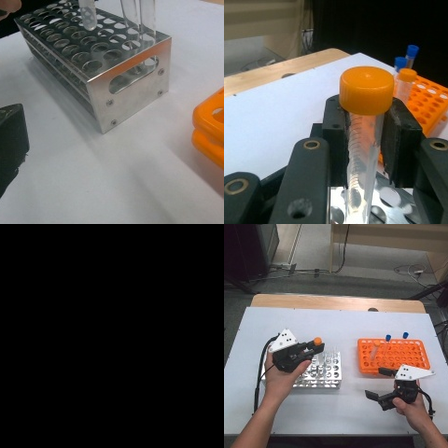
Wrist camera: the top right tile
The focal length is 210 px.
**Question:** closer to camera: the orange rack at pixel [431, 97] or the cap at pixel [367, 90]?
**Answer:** the cap

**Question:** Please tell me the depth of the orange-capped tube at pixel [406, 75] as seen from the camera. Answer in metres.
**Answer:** 0.257 m

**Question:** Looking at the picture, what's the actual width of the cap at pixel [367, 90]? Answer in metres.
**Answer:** 0.022 m

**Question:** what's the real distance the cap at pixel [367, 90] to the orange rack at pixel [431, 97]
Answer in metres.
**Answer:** 0.346 m

